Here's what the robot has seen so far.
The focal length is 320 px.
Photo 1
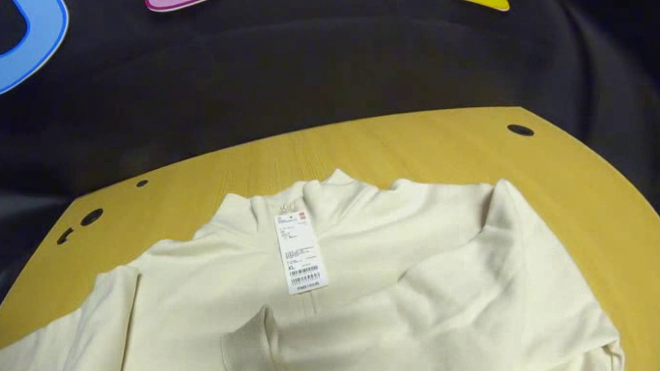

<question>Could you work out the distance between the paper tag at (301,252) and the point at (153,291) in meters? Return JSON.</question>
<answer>{"value_m": 0.171}</answer>
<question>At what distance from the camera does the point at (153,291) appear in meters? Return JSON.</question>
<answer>{"value_m": 0.275}</answer>
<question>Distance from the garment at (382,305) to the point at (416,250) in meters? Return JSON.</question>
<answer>{"value_m": 0.079}</answer>
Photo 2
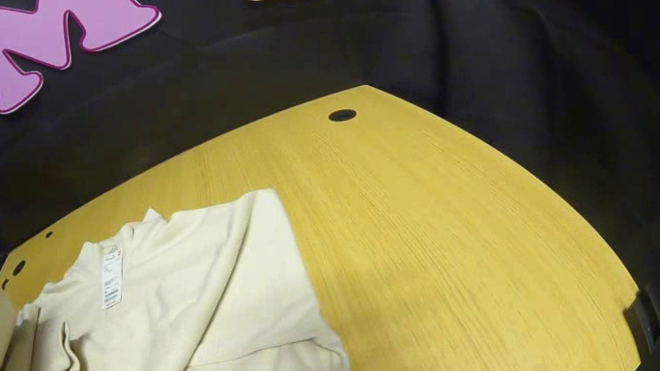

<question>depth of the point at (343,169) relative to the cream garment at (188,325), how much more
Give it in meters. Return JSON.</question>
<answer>{"value_m": 0.219}</answer>
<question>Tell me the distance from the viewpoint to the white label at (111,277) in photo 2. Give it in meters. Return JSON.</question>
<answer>{"value_m": 0.345}</answer>
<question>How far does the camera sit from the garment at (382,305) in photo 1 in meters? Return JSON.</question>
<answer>{"value_m": 0.236}</answer>
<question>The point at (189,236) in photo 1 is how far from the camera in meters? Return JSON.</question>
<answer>{"value_m": 0.369}</answer>
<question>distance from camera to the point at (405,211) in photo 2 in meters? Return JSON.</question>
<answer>{"value_m": 0.362}</answer>
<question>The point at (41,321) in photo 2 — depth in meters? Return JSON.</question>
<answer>{"value_m": 0.285}</answer>
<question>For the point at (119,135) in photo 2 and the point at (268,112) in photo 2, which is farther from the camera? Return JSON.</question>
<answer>{"value": "point at (268,112) in photo 2"}</answer>
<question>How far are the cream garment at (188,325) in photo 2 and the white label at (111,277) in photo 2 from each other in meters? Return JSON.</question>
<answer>{"value_m": 0.209}</answer>
